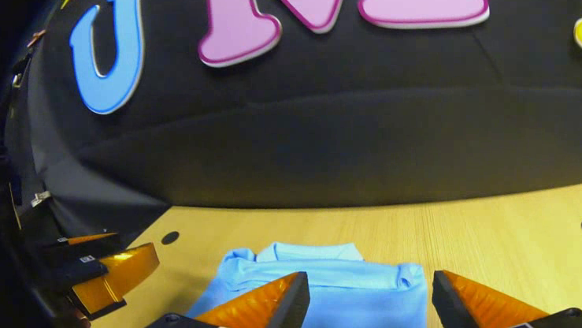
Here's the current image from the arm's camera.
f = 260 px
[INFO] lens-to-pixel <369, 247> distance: 354 millimeters
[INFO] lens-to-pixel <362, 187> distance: 415 millimeters
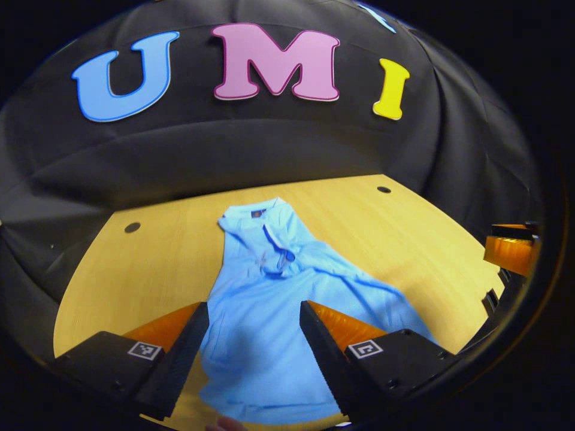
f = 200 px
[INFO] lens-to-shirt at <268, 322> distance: 228 millimeters
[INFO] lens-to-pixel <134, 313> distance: 198 millimeters
